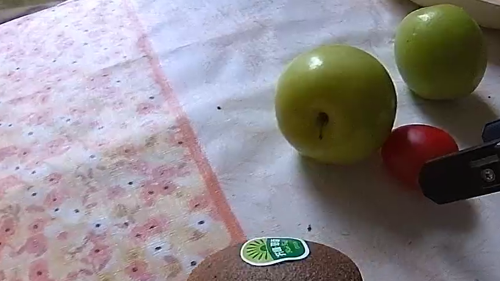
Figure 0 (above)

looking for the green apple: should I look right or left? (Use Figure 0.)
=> right
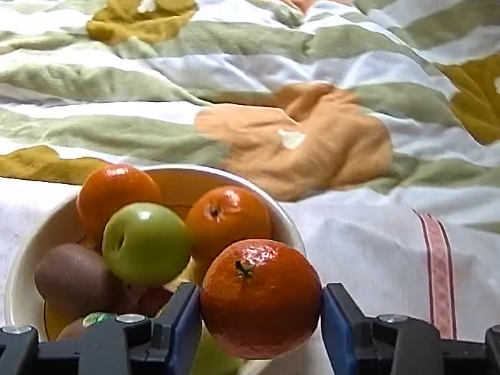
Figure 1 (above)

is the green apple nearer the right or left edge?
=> left
